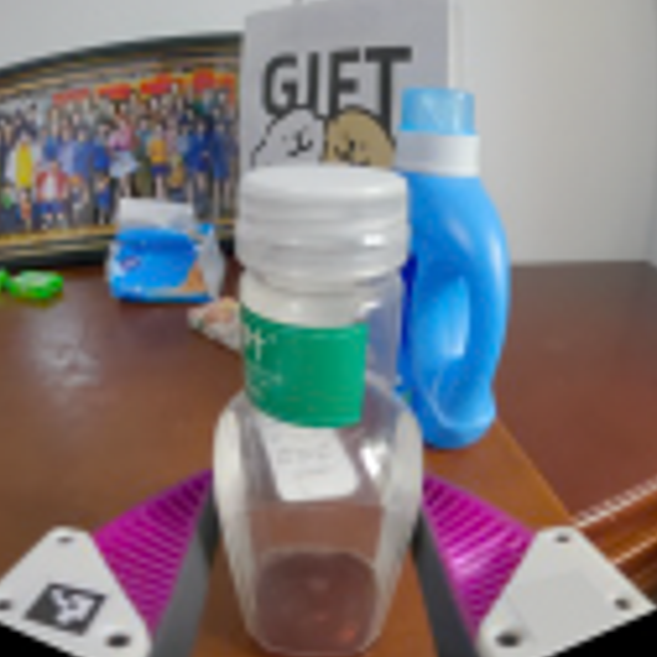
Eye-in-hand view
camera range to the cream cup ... not in this picture
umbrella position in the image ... no umbrella in view
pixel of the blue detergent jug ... column 451, row 268
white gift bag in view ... true
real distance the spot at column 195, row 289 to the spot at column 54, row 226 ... 12in
